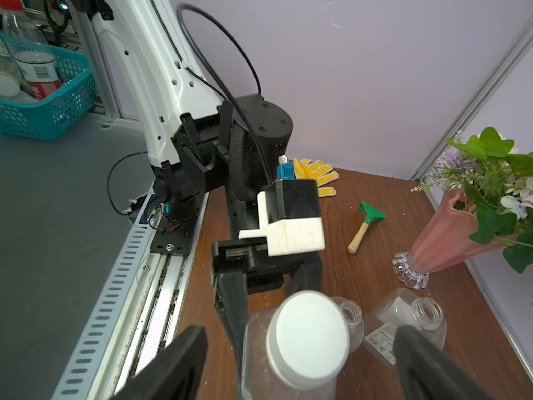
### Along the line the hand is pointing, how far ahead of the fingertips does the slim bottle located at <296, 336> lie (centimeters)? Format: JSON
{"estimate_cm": 0.6}

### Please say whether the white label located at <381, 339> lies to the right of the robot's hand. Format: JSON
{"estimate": true}

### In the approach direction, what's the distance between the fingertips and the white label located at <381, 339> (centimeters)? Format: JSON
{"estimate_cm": 19.5}

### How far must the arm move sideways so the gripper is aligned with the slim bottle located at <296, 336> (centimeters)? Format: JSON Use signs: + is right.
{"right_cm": 0.2}

